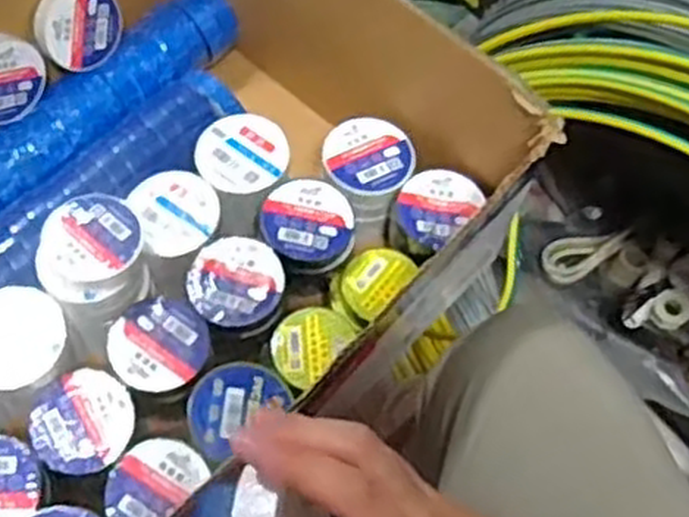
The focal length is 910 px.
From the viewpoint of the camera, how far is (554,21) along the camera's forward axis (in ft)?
2.76

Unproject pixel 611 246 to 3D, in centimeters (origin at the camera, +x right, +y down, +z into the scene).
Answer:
(30.3, -1.7, 108.9)

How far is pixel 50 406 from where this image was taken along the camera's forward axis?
57.9 cm

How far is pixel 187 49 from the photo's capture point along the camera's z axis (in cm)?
72.1

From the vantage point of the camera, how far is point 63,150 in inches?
27.11

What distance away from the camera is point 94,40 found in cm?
68.0

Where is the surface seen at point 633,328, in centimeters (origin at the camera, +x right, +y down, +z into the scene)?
(31.8, 7.5, 106.5)

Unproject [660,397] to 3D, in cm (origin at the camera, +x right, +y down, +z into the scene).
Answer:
(34.5, 15.1, 107.0)

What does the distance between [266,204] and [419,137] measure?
0.413 ft

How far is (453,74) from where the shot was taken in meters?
0.61

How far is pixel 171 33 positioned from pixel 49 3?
10.4cm

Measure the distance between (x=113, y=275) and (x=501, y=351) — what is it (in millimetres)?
260

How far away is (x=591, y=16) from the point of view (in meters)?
0.81

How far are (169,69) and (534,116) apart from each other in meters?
0.30

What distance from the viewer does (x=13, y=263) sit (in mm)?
627

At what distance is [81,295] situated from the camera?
0.60 meters

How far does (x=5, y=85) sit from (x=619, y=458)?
491 mm

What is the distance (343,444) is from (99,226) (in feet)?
1.04
